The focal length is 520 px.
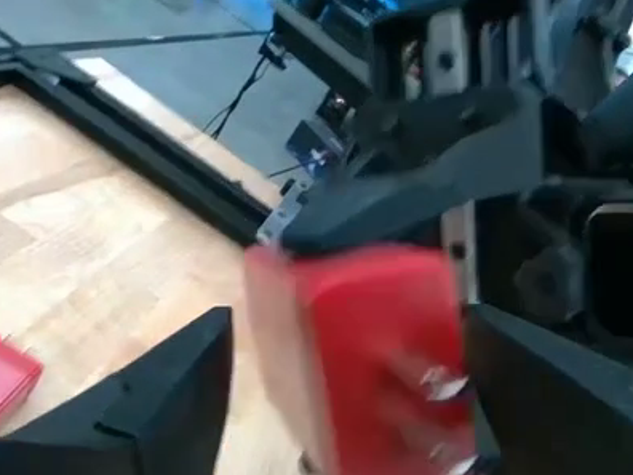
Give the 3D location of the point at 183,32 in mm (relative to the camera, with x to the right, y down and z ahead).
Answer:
(-1049, -1604, 3997)

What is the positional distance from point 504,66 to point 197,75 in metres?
3.60

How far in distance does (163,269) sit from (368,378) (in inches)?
13.83

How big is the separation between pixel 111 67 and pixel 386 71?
1.848 feet

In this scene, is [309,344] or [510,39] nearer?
[309,344]

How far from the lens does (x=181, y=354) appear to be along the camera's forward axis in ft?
0.27

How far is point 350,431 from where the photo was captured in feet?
0.31

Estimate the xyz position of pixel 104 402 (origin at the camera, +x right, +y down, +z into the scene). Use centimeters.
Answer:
(-2.7, 2.1, 6.5)

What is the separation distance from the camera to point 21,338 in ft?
0.97

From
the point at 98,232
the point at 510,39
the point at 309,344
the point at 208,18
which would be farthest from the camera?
the point at 208,18

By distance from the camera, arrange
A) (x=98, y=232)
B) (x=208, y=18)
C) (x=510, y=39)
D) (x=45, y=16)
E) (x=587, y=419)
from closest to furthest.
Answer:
(x=587, y=419) → (x=510, y=39) → (x=98, y=232) → (x=45, y=16) → (x=208, y=18)

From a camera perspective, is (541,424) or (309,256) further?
(309,256)

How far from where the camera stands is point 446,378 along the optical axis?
3.82 inches

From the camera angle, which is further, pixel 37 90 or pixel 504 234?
pixel 37 90

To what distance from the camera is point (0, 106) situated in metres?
0.46

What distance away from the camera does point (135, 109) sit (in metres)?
0.59

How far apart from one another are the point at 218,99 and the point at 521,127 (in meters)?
3.41

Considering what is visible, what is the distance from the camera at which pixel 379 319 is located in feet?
0.31

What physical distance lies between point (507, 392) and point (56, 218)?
15.03 inches

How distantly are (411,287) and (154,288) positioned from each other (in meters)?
0.33

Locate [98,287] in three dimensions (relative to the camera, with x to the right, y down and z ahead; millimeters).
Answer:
(-155, 35, 363)

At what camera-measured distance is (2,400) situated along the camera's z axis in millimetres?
234

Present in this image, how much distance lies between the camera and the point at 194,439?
0.08 m
